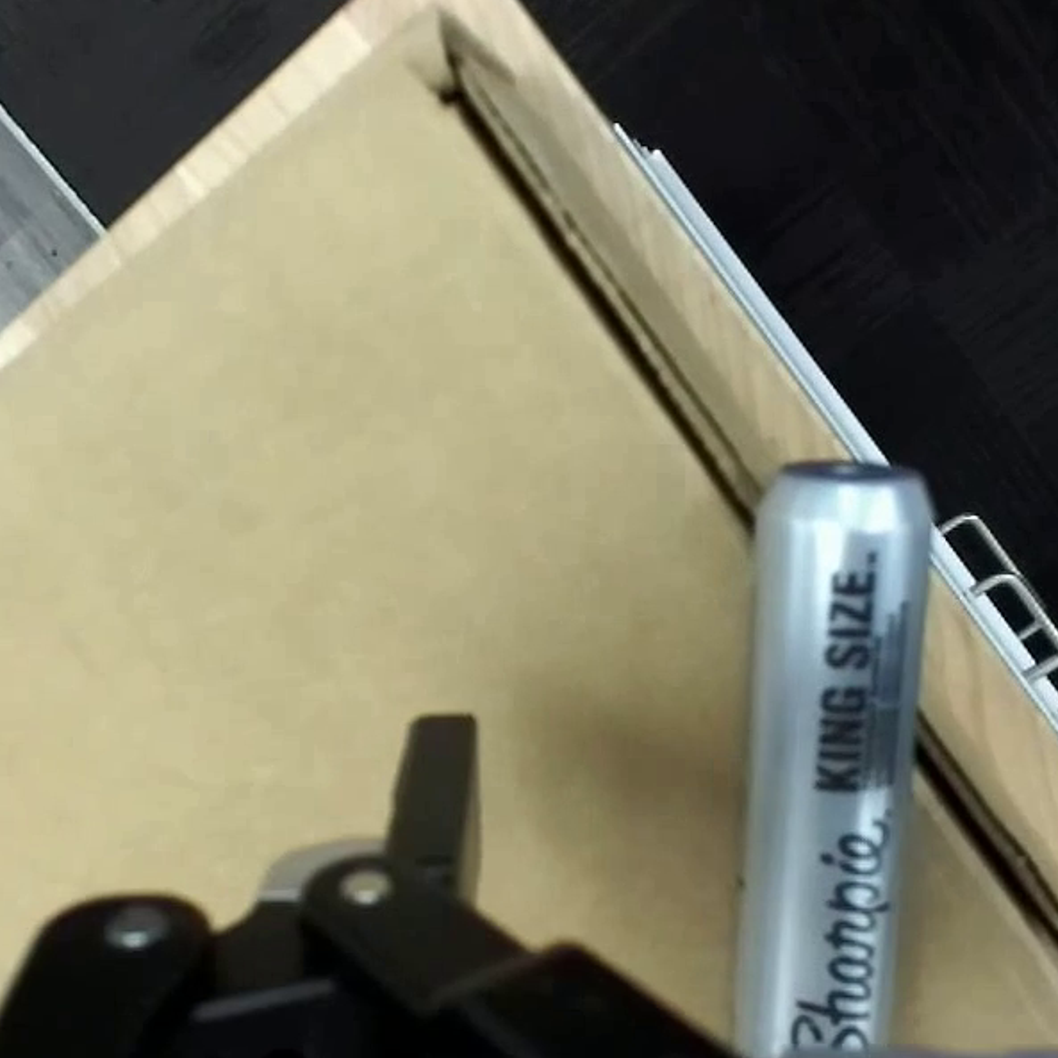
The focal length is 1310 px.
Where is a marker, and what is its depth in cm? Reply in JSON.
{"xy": [844, 525], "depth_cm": 15.1}
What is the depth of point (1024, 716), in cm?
26.4
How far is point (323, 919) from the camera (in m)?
0.111
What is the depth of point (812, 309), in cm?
106.4
